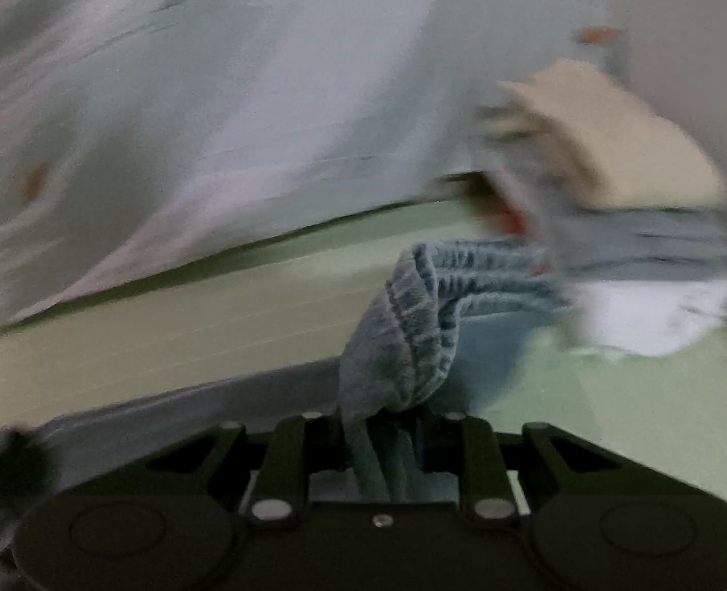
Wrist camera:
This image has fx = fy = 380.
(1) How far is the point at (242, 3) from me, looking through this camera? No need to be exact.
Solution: It's 12 inches away.
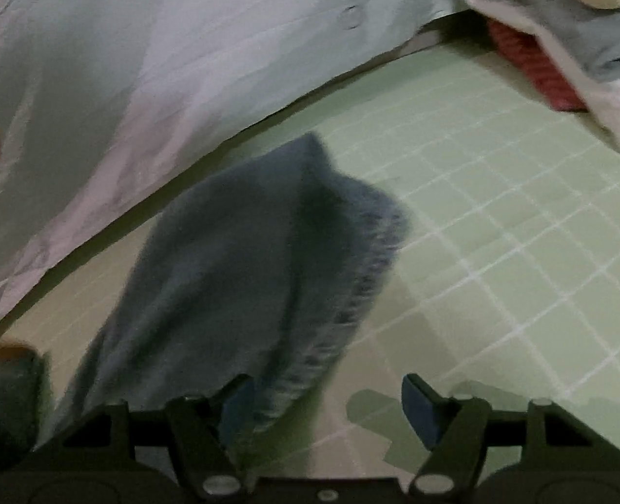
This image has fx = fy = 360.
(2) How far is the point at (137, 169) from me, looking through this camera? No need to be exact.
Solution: It's 15 inches away.
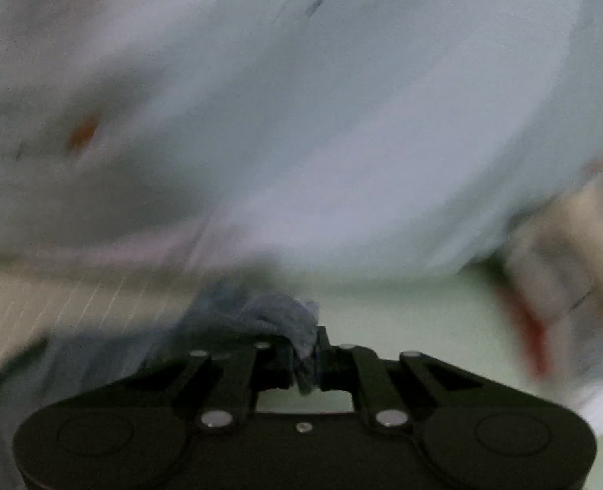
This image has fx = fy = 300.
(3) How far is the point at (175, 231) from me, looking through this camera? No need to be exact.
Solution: It's 14 inches away.
